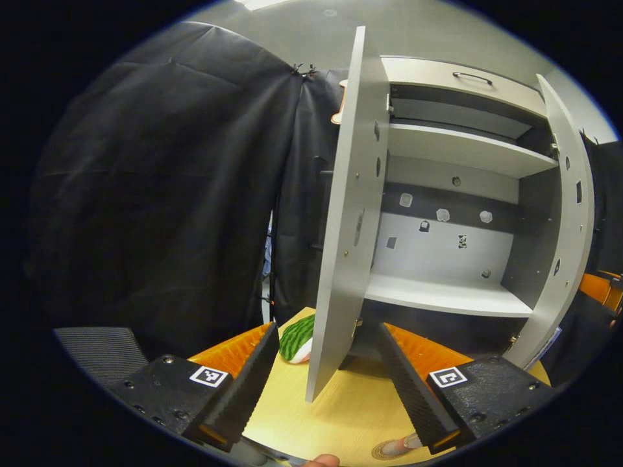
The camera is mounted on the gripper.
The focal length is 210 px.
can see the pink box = false
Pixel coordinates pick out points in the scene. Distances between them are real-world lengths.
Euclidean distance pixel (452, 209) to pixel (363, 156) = 0.512 m
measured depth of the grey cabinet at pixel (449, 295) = 0.421 m
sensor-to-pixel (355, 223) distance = 0.238 m
